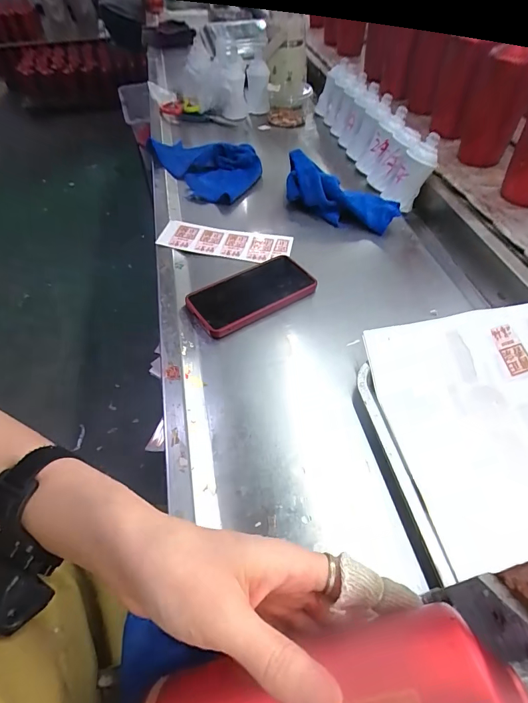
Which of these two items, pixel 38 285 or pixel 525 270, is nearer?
pixel 525 270

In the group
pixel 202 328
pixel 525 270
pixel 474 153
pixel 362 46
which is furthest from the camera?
pixel 362 46

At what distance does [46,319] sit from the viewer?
1.440 m

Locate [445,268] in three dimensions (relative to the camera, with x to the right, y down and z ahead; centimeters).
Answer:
(30.6, -14.0, 64.6)

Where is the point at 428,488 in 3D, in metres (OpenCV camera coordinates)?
(0.175, 0.146, 0.408)

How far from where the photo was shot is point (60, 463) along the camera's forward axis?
25.6 cm

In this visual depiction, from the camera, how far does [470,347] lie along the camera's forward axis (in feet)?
1.400

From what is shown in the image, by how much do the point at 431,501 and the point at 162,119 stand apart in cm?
94.0

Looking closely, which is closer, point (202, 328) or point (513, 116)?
point (202, 328)

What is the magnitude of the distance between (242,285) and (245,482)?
27.1 centimetres

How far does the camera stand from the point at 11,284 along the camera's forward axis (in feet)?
5.090

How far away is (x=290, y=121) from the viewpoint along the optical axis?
0.979 meters

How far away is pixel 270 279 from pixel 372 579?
0.389 meters

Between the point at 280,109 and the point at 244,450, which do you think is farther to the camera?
the point at 280,109

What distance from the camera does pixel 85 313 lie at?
1.454m

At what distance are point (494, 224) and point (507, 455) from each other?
37.6 cm

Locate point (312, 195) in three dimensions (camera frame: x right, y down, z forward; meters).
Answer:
(0.084, -0.272, 0.667)

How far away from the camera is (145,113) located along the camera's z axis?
1859 mm

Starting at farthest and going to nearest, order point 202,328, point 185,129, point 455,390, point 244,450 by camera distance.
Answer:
point 185,129 → point 202,328 → point 455,390 → point 244,450

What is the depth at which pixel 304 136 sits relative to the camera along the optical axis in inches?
38.82

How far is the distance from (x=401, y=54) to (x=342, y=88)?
0.157m

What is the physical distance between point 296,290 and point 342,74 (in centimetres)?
68.9

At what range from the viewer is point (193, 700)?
0.638ft
